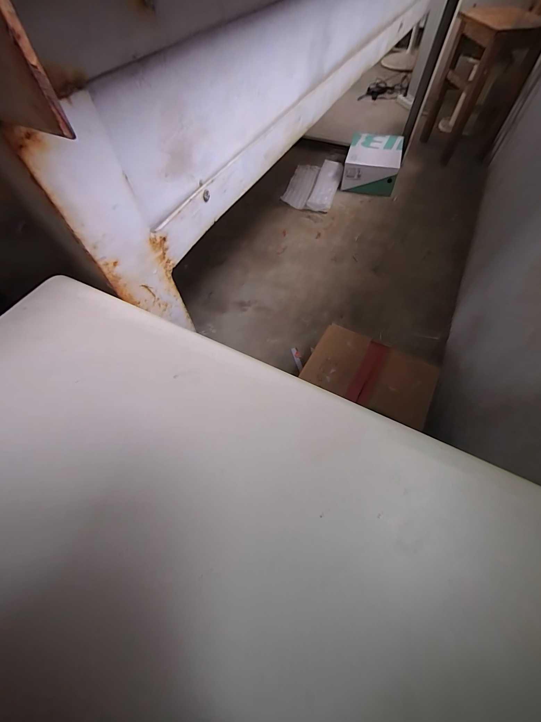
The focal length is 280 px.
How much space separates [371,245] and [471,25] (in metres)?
1.13

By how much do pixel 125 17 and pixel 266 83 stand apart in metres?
0.16

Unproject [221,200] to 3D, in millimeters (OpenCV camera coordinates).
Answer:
(-47, -152, 262)

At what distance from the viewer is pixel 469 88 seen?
1201 mm

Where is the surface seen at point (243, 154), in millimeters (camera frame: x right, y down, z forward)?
(-25, -196, 262)

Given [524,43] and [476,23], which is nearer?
[524,43]

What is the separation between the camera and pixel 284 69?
27.3 cm

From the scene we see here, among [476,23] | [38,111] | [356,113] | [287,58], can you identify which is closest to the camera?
[38,111]

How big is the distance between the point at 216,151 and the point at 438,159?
179.2 centimetres

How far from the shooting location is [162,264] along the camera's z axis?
22.7 cm

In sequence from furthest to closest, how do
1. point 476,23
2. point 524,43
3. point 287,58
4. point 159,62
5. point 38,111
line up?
point 476,23 > point 524,43 > point 287,58 > point 159,62 > point 38,111

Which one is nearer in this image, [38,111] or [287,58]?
[38,111]

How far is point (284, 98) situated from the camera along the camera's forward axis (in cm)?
29.0

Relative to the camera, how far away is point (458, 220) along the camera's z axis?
1147 millimetres

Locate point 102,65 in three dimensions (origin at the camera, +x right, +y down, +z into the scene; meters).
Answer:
(-0.085, -0.150, 0.141)

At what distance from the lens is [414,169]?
1.45 meters

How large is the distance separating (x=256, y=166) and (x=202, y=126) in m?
0.09

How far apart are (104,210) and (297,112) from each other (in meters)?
0.27

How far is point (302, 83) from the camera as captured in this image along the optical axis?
31.2cm

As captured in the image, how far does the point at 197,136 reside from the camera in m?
0.21

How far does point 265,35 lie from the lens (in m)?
0.23

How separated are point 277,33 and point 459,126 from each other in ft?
5.50
